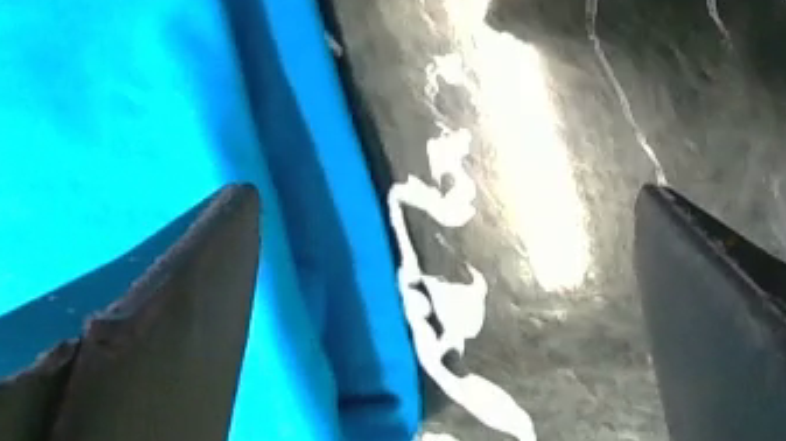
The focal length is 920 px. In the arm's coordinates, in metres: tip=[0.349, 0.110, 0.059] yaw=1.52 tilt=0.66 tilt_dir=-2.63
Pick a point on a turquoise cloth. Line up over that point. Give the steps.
Turquoise cloth: pixel (8, 1)
Where the gripper would land: (534, 111)
Offset right in the picture ≈ -0.112 m
Offset up in the picture ≈ 0.021 m
Picture right, in the arm's axes = (cos(yaw), sin(yaw)) = (cos(1.52), sin(1.52)) = (0.051, 0.999)
Picture up, in the arm's axes = (-sin(yaw), cos(yaw)) = (-0.999, 0.051)
Move = offset right · picture right + offset up · picture up = -0.112 · (0.051, 0.999) + 0.021 · (-0.999, 0.051) = (-0.027, -0.111) m
New position = tip + move = (0.349, 0.110) + (-0.027, -0.111) = (0.322, -0.001) m
Length of the move = √((-0.027)² + (-0.111)²) = 0.114 m
Lined up already (within 0.02 m)? 0.114 ≥ 0.02, so no
